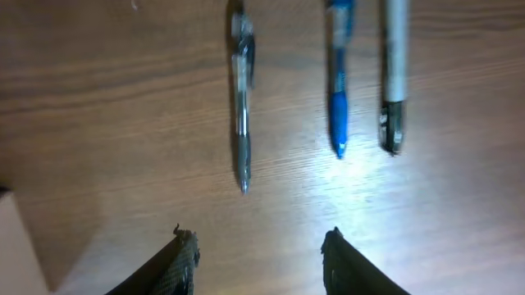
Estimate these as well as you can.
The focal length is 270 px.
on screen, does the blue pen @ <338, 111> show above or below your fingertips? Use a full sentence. The blue pen @ <338, 111> appears above the fingertips in the photo.
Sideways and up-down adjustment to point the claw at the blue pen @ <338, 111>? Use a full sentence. Aiming the tool tip at the blue pen @ <338, 111> without moving forward requires 58 mm right and 13 mm up.
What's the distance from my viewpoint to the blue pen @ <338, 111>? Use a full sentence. Measured from the camera, the blue pen @ <338, 111> is 198 mm away.
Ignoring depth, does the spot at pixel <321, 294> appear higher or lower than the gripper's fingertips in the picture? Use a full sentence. The spot at pixel <321, 294> is lower in the picture.
